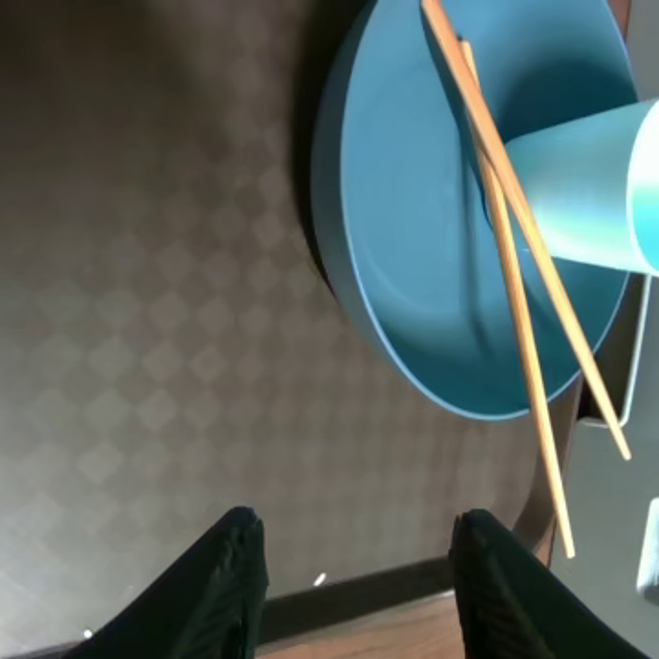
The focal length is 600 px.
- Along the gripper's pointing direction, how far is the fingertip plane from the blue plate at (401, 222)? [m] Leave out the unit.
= 0.193
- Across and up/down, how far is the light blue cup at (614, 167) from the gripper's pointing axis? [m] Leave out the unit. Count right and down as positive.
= 0.102, -0.028
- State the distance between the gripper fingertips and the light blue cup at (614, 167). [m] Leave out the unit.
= 0.197
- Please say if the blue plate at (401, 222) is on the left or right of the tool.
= right
